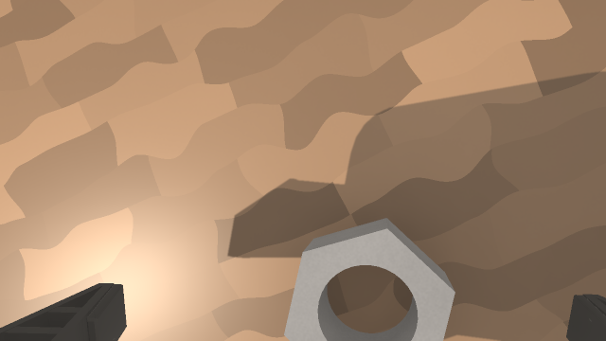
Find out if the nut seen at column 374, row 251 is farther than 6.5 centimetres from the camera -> Yes
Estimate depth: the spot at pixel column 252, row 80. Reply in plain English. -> Depth: 14.4 centimetres.
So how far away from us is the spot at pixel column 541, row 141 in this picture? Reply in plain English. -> It's 13.1 centimetres away.
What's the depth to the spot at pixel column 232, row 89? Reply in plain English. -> That's 14.5 centimetres.
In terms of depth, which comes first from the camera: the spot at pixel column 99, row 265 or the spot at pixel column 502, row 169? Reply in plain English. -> The closer one is the spot at pixel column 502, row 169.
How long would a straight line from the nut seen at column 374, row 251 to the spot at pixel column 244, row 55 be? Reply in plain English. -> About 6.9 centimetres, straight-line.
